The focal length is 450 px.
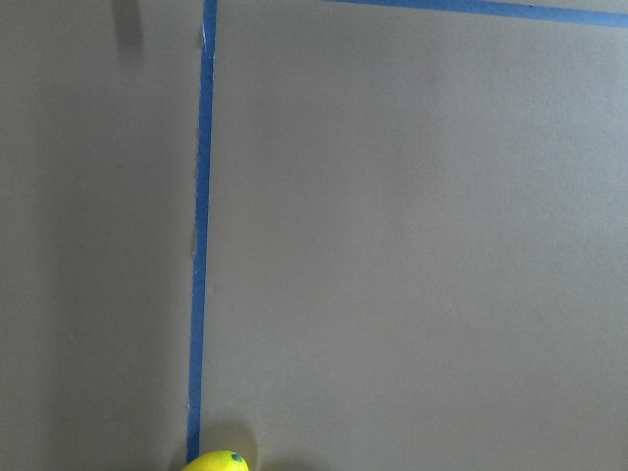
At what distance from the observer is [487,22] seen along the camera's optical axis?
351mm

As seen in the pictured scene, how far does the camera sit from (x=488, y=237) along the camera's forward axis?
0.360 metres

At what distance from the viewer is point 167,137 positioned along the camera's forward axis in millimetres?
339

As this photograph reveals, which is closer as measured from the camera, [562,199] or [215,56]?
[215,56]

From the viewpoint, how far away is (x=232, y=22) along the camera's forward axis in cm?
33.7

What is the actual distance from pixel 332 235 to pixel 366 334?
0.082 metres

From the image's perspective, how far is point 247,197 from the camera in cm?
34.5

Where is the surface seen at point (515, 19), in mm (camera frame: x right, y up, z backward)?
(156, 167, -352)

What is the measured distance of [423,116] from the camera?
351 mm

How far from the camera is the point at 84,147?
335 millimetres

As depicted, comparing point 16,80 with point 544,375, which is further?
point 544,375

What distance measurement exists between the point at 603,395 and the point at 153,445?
0.367 meters

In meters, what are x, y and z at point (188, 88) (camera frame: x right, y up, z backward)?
(-0.094, 0.108, -0.338)

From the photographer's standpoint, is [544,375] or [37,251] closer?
[37,251]

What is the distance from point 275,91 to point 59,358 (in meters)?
0.260

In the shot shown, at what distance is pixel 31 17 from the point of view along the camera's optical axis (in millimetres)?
327

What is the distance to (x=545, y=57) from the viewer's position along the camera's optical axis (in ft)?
1.166

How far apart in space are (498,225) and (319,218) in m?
0.143

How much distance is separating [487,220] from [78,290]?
12.55 inches

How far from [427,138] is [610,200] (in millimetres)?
159

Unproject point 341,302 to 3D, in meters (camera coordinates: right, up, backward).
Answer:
(0.021, -0.054, -0.355)
